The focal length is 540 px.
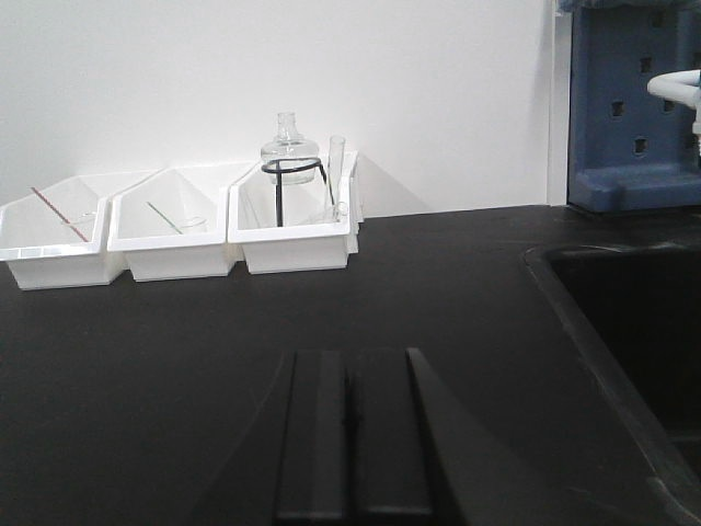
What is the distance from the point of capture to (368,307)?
58.1cm

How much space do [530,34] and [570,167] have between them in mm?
200

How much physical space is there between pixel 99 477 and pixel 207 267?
0.356 m

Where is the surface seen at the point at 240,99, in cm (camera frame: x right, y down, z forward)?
(-17.0, -22.6, 83.9)

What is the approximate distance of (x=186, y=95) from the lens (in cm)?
84.3

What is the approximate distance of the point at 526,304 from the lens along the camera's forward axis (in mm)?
551

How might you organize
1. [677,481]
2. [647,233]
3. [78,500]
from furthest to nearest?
1. [647,233]
2. [78,500]
3. [677,481]

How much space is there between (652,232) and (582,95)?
22.0 cm

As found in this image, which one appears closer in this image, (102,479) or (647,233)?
(102,479)

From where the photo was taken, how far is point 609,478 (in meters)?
0.330

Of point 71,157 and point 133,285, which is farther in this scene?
point 71,157

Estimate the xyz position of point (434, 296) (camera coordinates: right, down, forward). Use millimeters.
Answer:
(91, 56, 590)

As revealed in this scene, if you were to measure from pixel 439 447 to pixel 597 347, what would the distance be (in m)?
0.438

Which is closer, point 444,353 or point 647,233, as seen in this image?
point 444,353

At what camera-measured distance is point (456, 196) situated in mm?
868

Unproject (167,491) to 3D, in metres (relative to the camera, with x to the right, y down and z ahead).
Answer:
(-0.120, 0.162, 0.358)

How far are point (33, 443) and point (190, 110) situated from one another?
1.846 feet

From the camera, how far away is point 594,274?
0.634m

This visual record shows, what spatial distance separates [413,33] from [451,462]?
0.791 m

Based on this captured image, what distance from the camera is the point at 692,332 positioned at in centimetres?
65.3

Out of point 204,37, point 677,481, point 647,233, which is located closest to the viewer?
point 677,481

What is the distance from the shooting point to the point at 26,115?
872mm

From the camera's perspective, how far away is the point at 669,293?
0.638 meters
